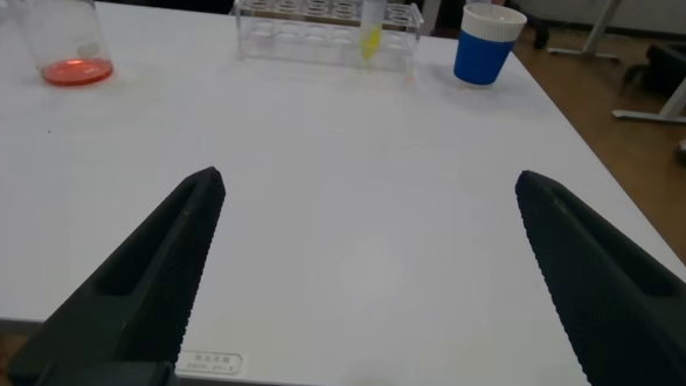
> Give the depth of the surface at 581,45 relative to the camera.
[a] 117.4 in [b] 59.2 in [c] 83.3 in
a
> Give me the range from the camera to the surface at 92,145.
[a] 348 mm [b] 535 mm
a
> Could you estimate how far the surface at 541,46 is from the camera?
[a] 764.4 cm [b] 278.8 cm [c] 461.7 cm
b
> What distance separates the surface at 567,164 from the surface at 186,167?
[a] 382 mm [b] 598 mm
a
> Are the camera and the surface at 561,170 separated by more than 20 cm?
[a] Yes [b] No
a
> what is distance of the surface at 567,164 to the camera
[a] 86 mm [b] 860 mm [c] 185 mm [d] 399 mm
d
